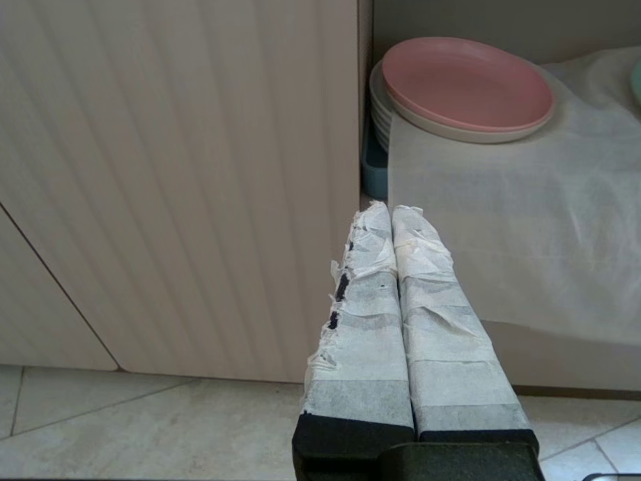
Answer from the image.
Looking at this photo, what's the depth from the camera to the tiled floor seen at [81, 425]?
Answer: Approx. 0.727 meters
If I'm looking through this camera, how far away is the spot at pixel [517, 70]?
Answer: Approx. 0.537 meters
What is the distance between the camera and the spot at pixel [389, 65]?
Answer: Approx. 0.512 meters
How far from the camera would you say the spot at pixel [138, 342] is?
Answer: Approx. 0.670 meters
